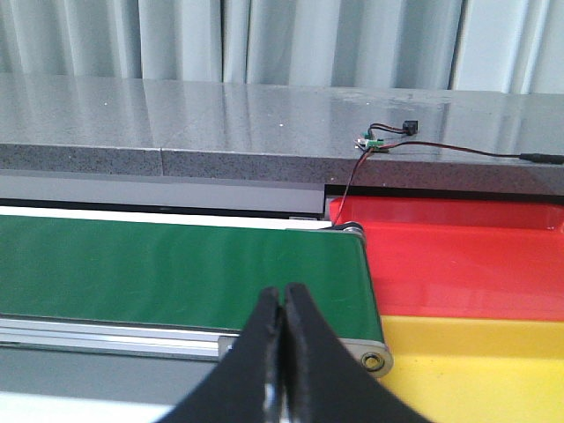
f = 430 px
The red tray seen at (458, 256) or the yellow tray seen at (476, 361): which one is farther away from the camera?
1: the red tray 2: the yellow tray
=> 1
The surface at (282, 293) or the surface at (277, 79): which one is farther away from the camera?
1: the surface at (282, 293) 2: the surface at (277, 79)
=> 2
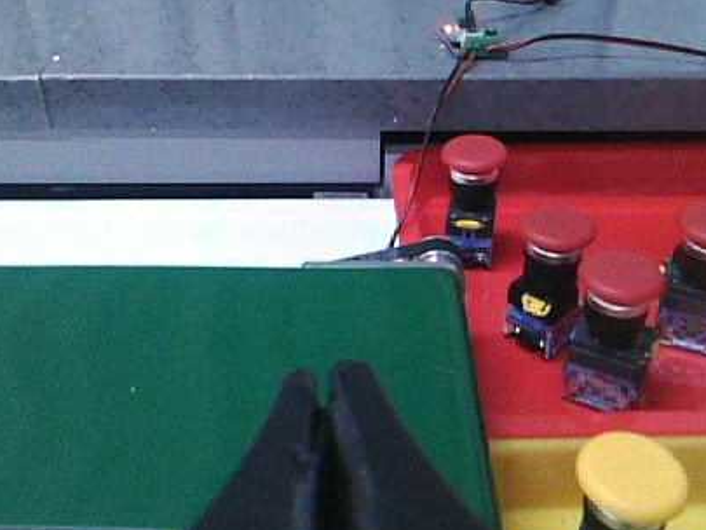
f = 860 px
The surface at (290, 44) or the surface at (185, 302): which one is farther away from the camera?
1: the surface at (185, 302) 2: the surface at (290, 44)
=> 2
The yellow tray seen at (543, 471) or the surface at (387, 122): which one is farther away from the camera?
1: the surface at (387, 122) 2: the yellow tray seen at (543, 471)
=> 1
